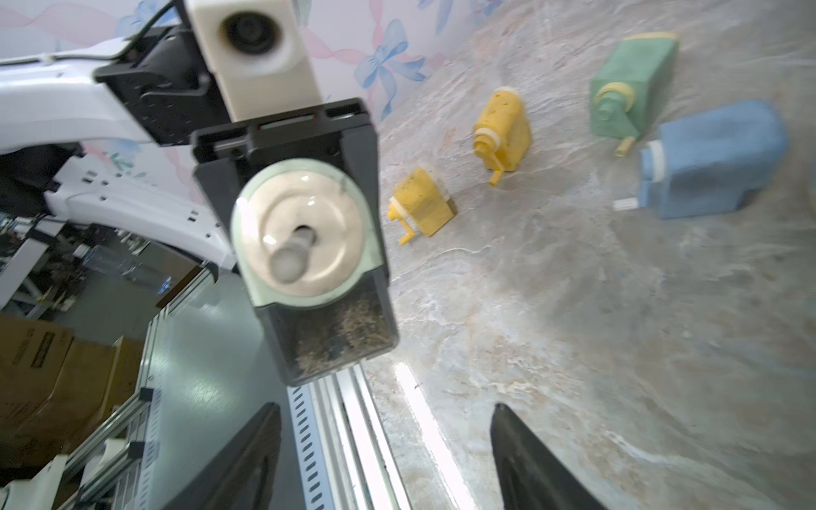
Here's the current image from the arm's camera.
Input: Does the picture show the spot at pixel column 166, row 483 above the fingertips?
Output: no
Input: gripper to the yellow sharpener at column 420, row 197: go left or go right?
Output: right
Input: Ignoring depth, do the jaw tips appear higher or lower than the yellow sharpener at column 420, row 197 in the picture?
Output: lower
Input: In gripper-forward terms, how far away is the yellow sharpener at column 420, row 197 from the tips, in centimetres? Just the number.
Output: 31.2
